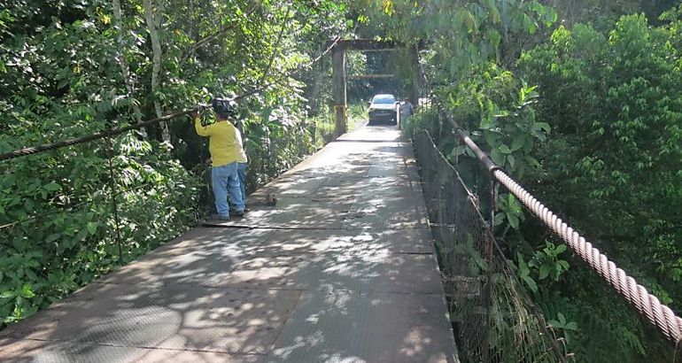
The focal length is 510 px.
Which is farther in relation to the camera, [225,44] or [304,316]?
[225,44]

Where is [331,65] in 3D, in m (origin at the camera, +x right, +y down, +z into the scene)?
(-0.37, -4.61, 20.47)

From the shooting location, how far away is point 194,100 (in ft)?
24.0

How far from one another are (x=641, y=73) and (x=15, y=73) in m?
7.55

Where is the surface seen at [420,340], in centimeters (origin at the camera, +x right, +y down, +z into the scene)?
(45, 91, 293)

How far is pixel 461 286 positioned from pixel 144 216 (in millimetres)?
3661

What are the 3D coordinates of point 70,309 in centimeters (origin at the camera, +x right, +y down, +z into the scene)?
(-182, 86, 345)

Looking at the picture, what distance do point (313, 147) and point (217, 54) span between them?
17.5 ft

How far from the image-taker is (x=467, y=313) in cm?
349

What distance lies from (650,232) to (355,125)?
75.1 ft

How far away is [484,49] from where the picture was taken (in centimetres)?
513

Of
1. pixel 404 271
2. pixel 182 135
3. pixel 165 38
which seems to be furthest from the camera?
pixel 182 135

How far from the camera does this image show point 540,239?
231 inches

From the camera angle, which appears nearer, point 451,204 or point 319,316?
point 319,316

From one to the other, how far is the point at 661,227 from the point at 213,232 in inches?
207

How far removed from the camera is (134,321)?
3.24 meters

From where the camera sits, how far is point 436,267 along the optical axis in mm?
4113

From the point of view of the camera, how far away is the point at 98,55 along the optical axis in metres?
6.47

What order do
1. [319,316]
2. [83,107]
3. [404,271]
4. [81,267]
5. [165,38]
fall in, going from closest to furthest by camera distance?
[319,316] < [404,271] < [81,267] < [83,107] < [165,38]

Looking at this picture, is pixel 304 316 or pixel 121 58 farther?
pixel 121 58

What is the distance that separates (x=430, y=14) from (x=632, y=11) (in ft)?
25.1

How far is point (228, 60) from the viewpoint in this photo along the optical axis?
868 cm

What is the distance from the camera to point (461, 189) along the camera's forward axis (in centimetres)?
361
